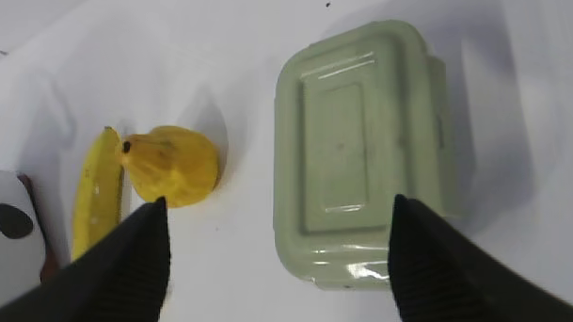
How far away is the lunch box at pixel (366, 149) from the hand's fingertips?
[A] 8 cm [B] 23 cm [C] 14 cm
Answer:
C
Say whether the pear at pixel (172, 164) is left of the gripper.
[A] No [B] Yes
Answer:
B
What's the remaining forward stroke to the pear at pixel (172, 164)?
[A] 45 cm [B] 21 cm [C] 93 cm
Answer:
B
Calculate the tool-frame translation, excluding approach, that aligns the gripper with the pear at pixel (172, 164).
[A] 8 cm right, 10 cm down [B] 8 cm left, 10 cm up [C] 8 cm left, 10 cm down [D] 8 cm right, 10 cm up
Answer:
C
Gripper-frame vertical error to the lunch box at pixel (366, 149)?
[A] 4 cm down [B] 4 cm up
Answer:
A
